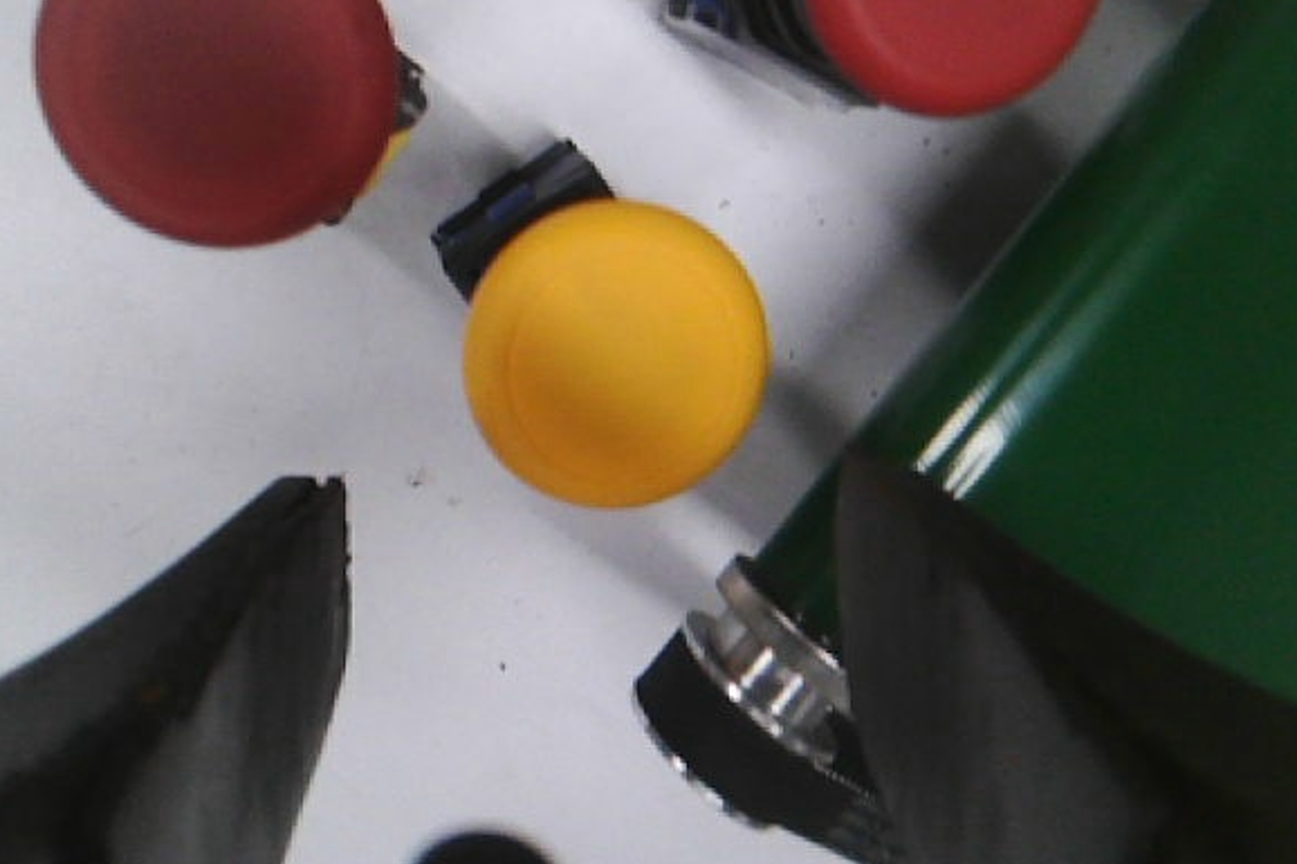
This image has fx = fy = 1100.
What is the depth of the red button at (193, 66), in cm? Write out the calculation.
Physical size ≈ 3.8 cm
Endpoints: (37, 66), (396, 66)
Apparent size = 396 − 37 = 359 px
Depth = focal length × physical size ÷ apparent size = 1100 × 3.8 ÷ 359 = 11.6 cm
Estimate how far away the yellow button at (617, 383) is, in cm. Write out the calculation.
Physical size ≈ 3.8 cm
Endpoints: (617, 200), (617, 506)
Apparent size = 506 − 200 = 306 px
Depth = focal length × physical size ÷ apparent size = 1100 × 3.8 ÷ 306 = 13.7 cm
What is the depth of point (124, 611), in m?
0.087
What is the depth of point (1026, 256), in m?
0.154
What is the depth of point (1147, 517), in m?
0.155
